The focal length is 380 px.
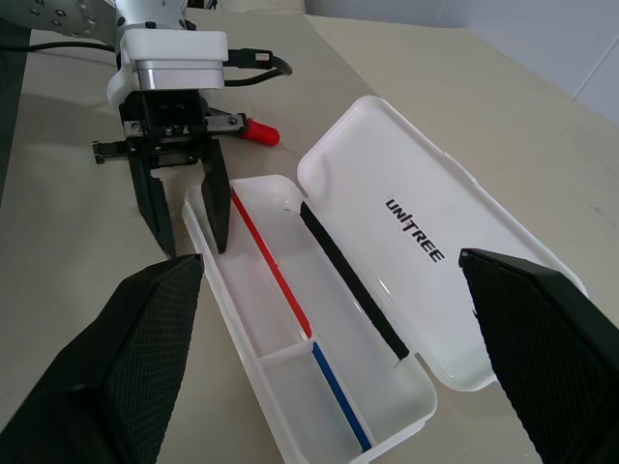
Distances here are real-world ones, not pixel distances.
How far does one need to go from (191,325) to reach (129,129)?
0.17 m

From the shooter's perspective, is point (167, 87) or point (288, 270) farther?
point (288, 270)

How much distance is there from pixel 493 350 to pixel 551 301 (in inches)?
0.95

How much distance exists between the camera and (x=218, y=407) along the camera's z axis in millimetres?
194

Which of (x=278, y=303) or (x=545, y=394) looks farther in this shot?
(x=278, y=303)

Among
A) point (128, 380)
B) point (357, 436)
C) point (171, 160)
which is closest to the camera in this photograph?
point (128, 380)

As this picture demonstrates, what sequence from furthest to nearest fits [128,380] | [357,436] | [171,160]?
[171,160], [357,436], [128,380]

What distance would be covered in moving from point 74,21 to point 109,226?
14.7 cm

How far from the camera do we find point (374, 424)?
7.99 inches

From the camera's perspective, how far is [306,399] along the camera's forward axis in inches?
8.15

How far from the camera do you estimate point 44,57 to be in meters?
0.40

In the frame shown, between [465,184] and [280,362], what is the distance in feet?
0.51

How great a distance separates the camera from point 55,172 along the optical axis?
0.29 m

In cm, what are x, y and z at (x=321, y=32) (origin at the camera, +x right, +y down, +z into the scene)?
(2.8, -32.5, 61.3)

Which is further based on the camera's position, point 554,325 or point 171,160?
point 171,160

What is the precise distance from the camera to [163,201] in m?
0.23

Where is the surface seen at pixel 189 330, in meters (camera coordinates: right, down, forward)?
(-0.028, 0.024, 0.092)

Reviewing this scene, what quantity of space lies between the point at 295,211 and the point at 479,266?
0.734 ft

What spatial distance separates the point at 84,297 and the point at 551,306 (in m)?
0.24

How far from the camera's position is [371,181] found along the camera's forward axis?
27.4cm

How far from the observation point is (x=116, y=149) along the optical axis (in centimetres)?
23.8

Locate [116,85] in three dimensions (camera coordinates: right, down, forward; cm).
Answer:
(-10.8, -8.4, 21.6)

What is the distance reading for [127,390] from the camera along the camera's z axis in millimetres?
60
